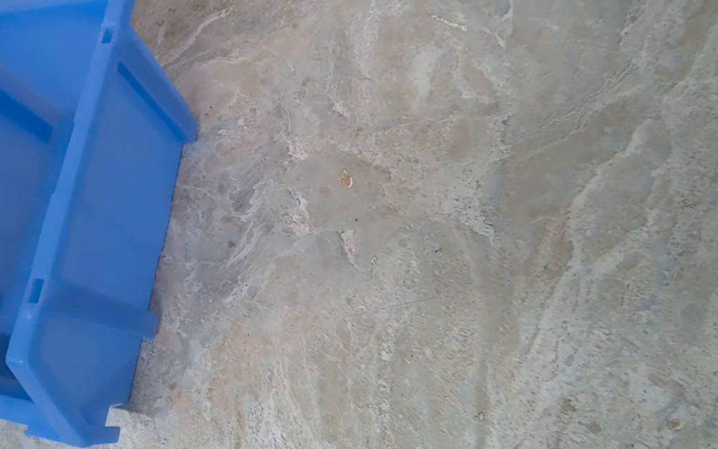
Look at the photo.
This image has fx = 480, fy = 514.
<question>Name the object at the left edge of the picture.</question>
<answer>It is a blue plastic bin.</answer>
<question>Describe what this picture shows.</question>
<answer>A blue plastic bin sits at the left edge of a mottled grey-beige, stone-like surface that is otherwise mostly bare.</answer>
<question>Along the camera's optical axis, how much farther is point (626,409) than the bin seen at (63,210)? Give it in cm. A rough figure will do.</question>
<answer>By about 5 centimetres.</answer>
<question>Could you tell me how far apart point (642,36) and the bin seen at (63,210) really are? Give it in cm. A rough figure will do.</question>
<answer>Around 35 centimetres, point to point.</answer>
